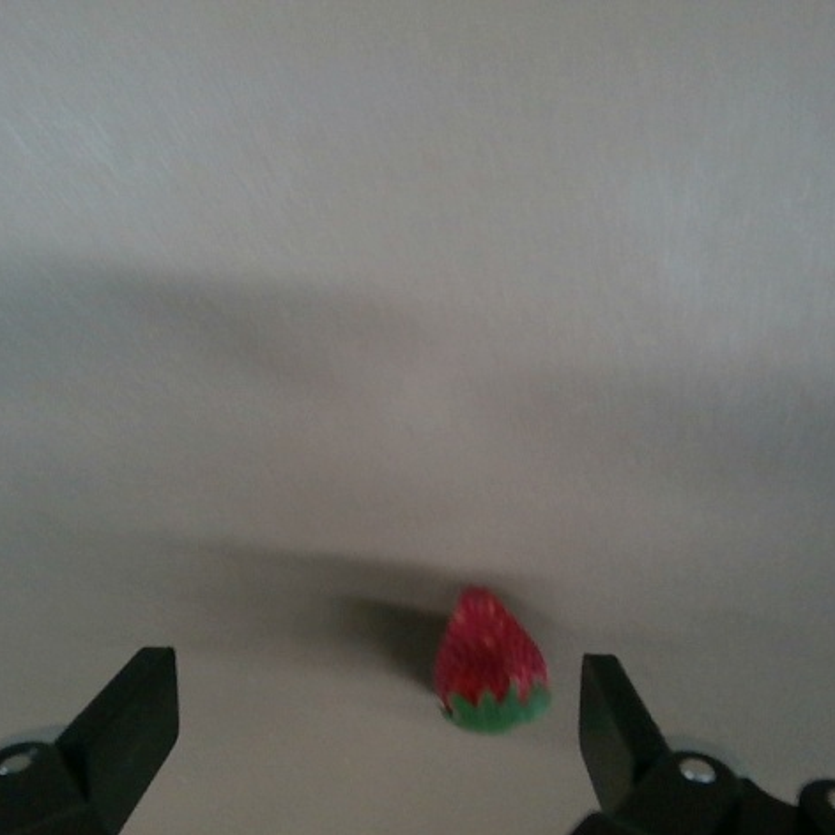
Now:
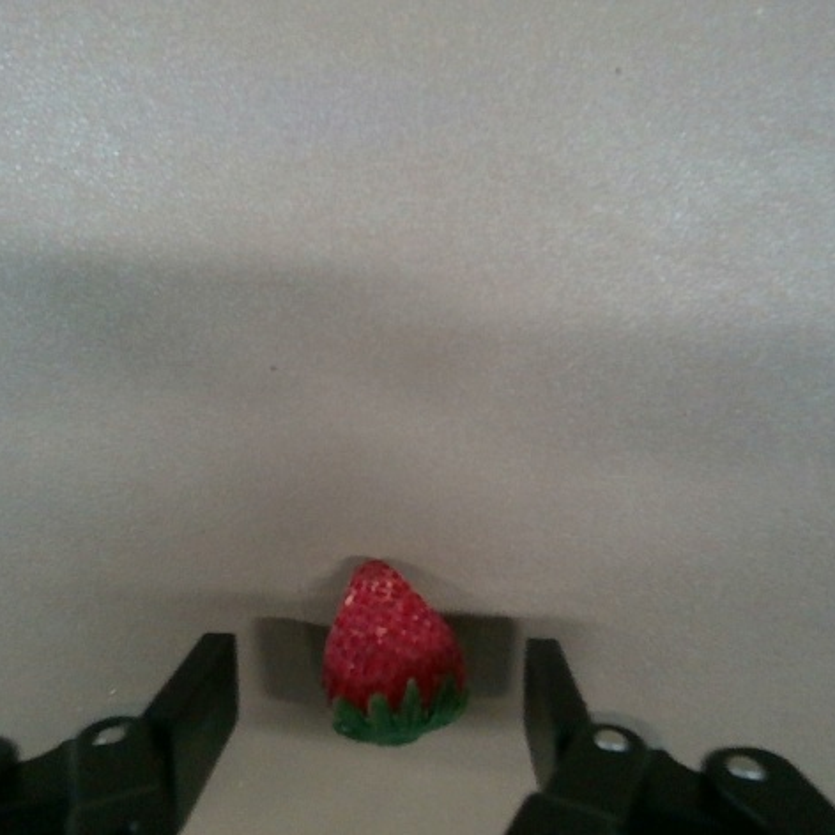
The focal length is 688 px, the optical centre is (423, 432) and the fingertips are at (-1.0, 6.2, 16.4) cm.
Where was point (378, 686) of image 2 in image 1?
[485, 685]
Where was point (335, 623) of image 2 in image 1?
[447, 631]
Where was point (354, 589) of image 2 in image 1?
[463, 609]
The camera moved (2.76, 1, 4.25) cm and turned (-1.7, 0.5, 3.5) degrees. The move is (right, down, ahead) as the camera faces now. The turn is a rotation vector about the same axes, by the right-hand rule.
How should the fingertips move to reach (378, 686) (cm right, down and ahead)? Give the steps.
In image 1: (485, 685)
Lens distortion: small
Corrected for the turn = (485, 685) rotated by (1.7, -0.5, -3.5) degrees = (493, 658)
Disparity in x = 493 - 378 = 115 px
Pixels from centre = 493 - 423 = 70 px
Depth = (focal length · move right - pixels from centre · move ahead) / disparity = (688 · 2.76 - 70 · 4.25) / 115 = (1898.88 - 297.5) / 115 = 1601.38 / 115 = 13.9 cm
Right of the camera = (x - centre x) · depth / focal length = (378 - 423) · 13.9 / 688 = -0.9 cm
Down from the camera = (y - centre y) · depth / focal length = (686 - 432) · 13.9 / 688 = 5.1 cm
Offset = (right, down, depth) - fingertips = (-0.9, 5.1, 13.9) - (-1.0, 6.2, 16.4) = (0.1, -1.1, -2.5) cm
Is that point where the fingertips would close? maybe
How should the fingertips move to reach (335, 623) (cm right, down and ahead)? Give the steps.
In image 1: (447, 631)
Lens distortion: small
Corrected for the turn = (447, 631) rotated by (1.7, -0.5, -3.5) degrees = (452, 607)
Disparity in x = 452 - 335 = 117 px
Pixels from centre = 452 - 423 = 29 px
Depth = (focal length · move right - pixels from centre · move ahead) / disparity = (688 · 2.76 - 29 · 4.25) / 117 = (1898.88 - 123.25) / 117 = 1775.63 / 117 = 15.2 cm
Right of the camera = (x - centre x) · depth / focal length = (335 - 423) · 15.2 / 688 = -1.9 cm
Down from the camera = (y - centre y) · depth / focal length = (623 - 432) · 15.2 / 688 = 4.2 cm
Offset = (right, down, depth) - fingertips = (-1.9, 4.2, 15.2) - (-1.0, 6.2, 16.4) = (-0.9, -2.0, -1.2) cm
Is that point where the fingertips would close? no
